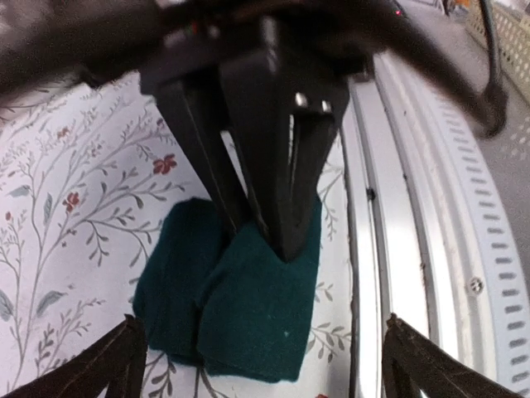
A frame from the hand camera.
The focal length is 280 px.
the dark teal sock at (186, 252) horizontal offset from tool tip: Left by 36 millimetres
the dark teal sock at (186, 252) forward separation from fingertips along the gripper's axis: 40 millimetres
